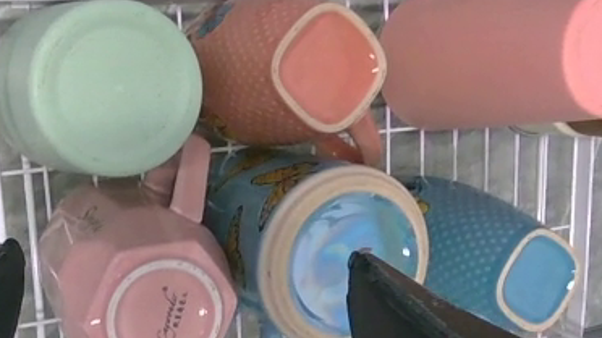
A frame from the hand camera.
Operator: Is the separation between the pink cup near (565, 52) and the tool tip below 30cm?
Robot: Yes.
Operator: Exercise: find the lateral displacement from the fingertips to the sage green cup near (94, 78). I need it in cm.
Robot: 3.3cm to the left.
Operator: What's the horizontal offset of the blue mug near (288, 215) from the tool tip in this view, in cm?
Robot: 3.7cm to the right.
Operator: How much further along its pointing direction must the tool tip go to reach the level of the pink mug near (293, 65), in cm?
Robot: 12.4cm.
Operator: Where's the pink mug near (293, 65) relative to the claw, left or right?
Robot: Right.
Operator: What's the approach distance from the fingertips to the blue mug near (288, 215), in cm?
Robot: 7.6cm.
